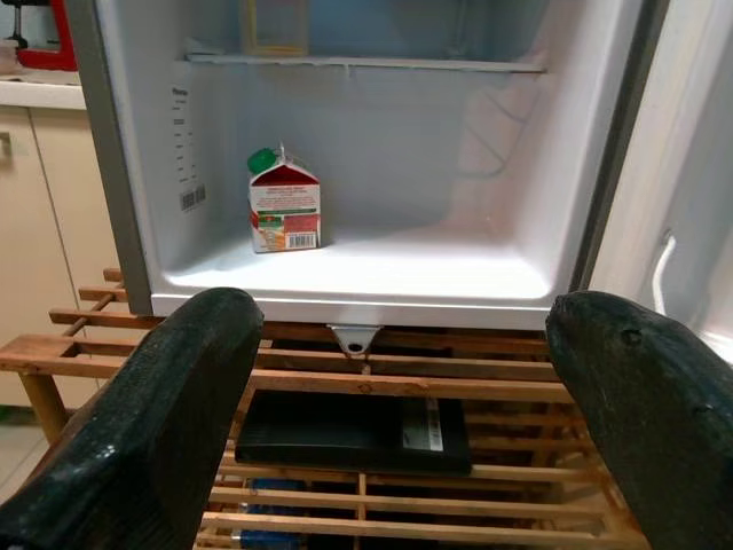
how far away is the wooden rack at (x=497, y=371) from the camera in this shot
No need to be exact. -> ~15 in.
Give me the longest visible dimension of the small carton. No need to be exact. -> ~4 in.
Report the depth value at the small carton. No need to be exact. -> ~18 in.
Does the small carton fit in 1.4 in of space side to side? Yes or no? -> No.
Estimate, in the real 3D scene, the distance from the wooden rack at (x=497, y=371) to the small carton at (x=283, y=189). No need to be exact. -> ~10 in.
